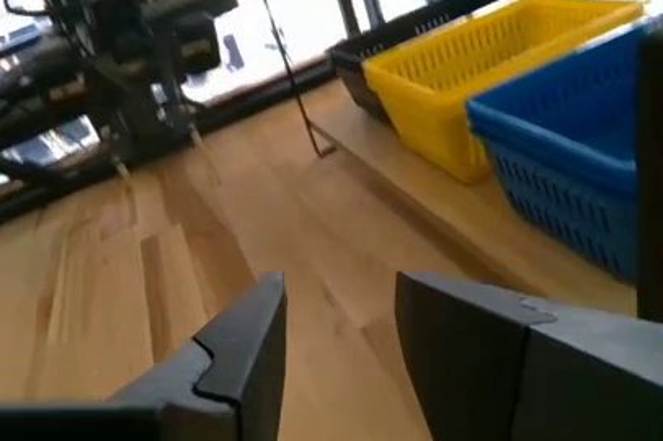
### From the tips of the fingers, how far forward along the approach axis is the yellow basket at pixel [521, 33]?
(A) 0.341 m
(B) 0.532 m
A

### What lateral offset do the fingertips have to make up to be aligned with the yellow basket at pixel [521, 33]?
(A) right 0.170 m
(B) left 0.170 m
A

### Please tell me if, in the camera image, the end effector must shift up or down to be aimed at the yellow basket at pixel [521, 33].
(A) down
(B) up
B

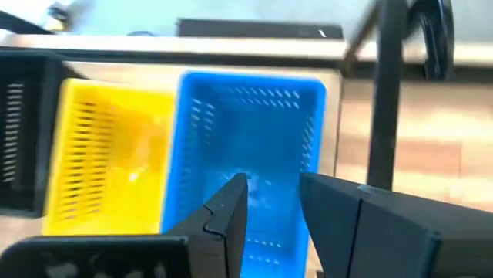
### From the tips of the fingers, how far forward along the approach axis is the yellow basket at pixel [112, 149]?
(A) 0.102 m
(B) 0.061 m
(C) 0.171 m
C

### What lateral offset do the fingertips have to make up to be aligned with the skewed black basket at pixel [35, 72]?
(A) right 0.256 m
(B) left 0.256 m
B

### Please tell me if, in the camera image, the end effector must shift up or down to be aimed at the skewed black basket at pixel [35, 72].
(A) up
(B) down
A

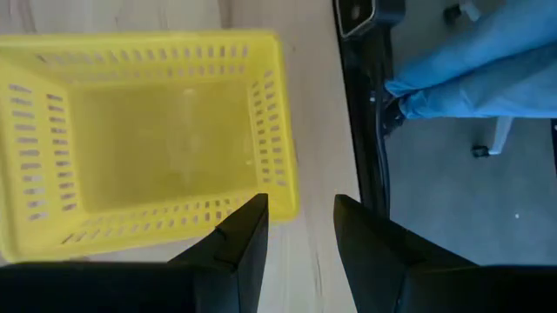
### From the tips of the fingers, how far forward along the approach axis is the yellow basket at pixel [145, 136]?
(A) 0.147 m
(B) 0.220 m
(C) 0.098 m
C

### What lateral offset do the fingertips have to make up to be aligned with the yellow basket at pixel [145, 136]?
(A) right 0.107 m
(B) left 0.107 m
B

